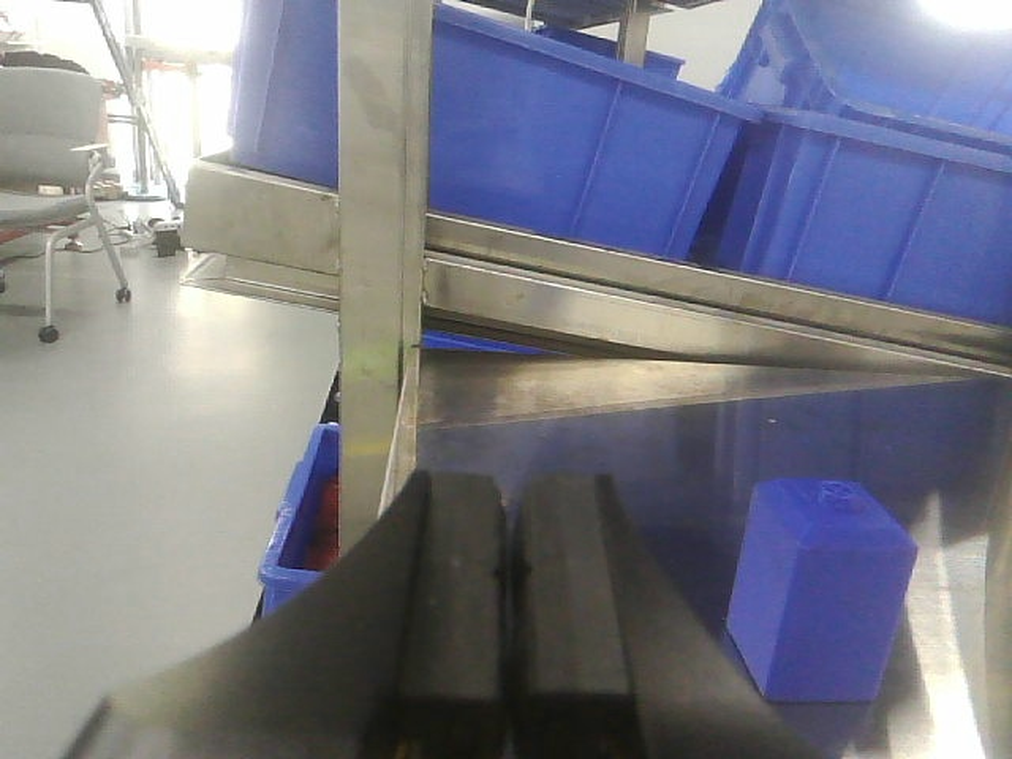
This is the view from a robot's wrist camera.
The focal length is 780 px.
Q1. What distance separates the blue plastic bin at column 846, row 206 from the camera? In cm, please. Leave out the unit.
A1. 68.4

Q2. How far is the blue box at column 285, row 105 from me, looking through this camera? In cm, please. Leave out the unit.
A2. 64.6

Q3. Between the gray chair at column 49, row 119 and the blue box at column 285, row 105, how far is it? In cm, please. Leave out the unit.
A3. 230.6

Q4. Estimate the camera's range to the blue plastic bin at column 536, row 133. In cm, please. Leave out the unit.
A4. 68.7

